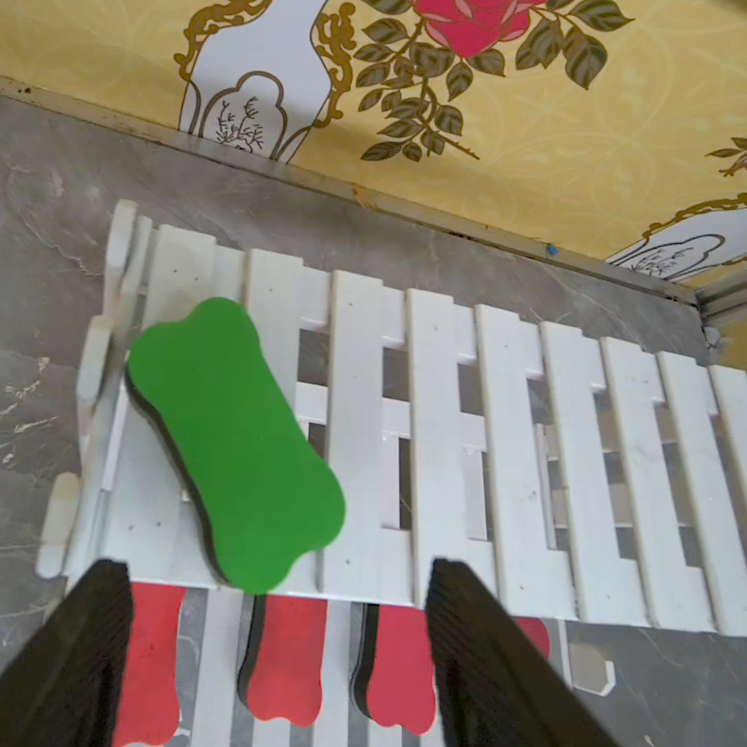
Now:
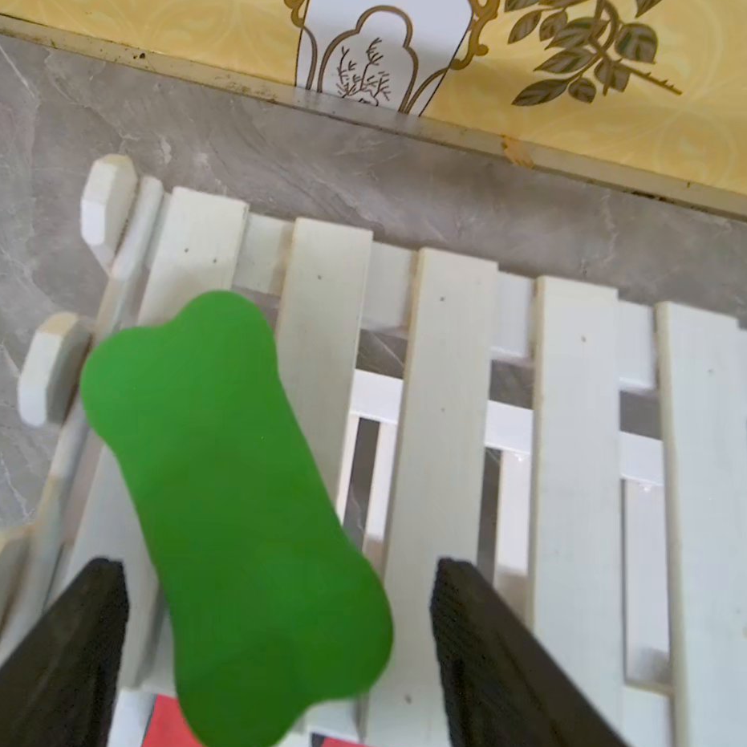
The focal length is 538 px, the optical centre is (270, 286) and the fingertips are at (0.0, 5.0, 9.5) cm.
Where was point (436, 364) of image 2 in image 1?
[349, 350]
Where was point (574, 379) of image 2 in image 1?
[431, 355]
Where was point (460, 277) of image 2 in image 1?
[360, 289]
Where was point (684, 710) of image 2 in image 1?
[500, 548]
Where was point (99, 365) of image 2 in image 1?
[140, 349]
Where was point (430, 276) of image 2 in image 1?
[342, 289]
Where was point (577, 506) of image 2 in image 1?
[438, 434]
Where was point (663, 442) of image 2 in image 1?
[482, 392]
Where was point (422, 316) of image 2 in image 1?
[338, 317]
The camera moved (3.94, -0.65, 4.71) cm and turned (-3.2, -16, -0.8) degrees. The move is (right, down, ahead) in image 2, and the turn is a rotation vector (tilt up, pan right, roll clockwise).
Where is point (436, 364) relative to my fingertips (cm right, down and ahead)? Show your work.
Same point in image 1: (349, 350)
Lens distortion: small
Corrected for the turn = (349, 350) rotated by (3.2, 16, 0.8) degrees = (512, 326)
Parallax in x = 512 - 436 = 76 px
Pixels from centre = 512 - 270 = 242 px
Depth = (focal length * move right - pixels from centre * move ahead) / parallax = (538 * 3.94 - 242 * 4.71) / 76 = (2119.72 - 1139.82) / 76 = 979.9 / 76 = 12.9 cm
Right of the camera = (x - centre x) * depth / focal length = (436 - 270) * 12.9 / 538 = 4.0 cm
Down from the camera = (y - centre y) * depth / focal length = (364 - 286) * 12.9 / 538 = 1.9 cm
Offset = (right, down, depth) - fingertips = (4.0, 1.9, 12.9) - (0.0, 5.0, 9.5) = (4.0, -3.1, 3.4) cm
If I closed now, would that point be between the fingertips? no
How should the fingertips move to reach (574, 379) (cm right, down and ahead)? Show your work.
Same point in image 1: (431, 355)
Lens distortion: small
Corrected for the turn = (431, 355) rotated by (3.2, 16, 0.8) degrees = (612, 335)
Parallax in y = 335 - 379 = -44 px
Pixels from centre = 335 - 286 = 49 px
Depth = (focal length * move down - pixels from centre * move ahead) / parallax = (538 * (-0.65) - 49 * 4.71) / (-44) = (-349.7 - 230.79) / (-44) = -580.49 / (-44) = 13.2 cm
Right of the camera ≈ 7.5 cm
Down from the camera ≈ 2.1 cm
Offset = (right, down, depth) - fingertips = (7.5, 2.1, 13.2) - (0.0, 5.0, 9.5) = (7.5, -2.9, 3.7) cm
If I closed now, would that point be between the fingertips? no
